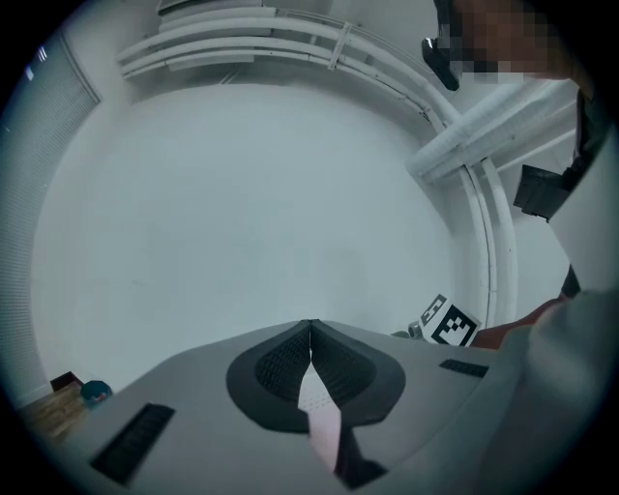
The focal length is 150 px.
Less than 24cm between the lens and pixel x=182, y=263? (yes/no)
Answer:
no
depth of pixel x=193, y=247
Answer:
around 53.3cm
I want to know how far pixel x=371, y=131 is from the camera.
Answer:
around 91.7cm
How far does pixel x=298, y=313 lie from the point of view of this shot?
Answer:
around 60.0cm
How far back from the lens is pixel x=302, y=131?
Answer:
around 75.4cm
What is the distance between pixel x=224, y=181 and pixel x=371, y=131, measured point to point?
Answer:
around 113.0cm
